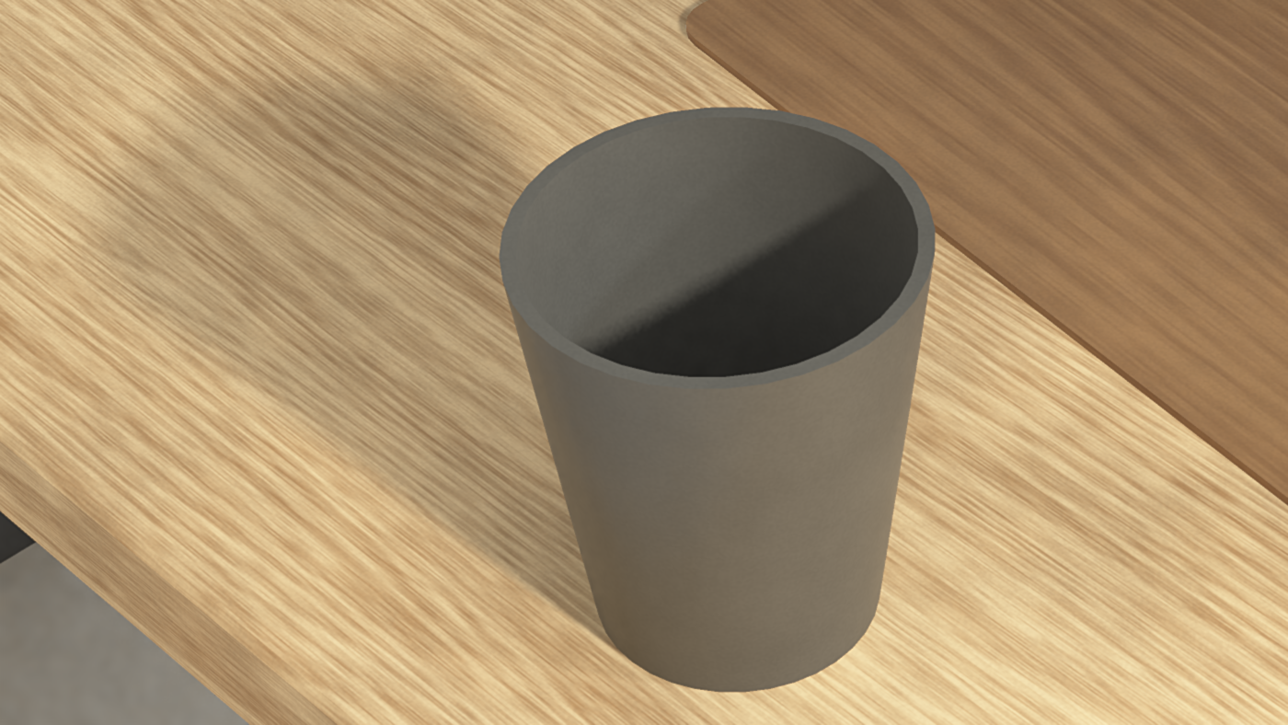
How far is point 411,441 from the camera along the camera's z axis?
86.7cm

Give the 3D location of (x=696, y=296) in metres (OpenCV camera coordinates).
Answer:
(0.010, -0.012, 0.820)

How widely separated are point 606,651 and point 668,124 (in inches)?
4.00

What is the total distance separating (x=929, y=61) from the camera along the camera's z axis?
0.946m

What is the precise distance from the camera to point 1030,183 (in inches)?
35.94

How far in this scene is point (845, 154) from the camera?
792 mm

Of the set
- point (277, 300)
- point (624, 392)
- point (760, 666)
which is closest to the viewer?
point (624, 392)

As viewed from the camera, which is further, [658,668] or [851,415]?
[658,668]

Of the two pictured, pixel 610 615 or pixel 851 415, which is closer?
pixel 851 415

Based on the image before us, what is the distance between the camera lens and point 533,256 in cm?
78.5

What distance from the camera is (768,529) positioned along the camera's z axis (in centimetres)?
77.4

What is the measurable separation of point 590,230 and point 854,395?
7.1cm

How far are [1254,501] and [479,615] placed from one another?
0.152 m

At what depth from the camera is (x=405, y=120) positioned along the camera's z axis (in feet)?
3.099

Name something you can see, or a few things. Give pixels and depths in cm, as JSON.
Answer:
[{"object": "cup", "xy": [738, 470], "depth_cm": 76.0}]

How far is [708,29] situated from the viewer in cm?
95.9

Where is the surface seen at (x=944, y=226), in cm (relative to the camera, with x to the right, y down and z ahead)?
(6.3, -2.8, 90.4)

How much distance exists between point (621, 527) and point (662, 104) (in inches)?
7.20
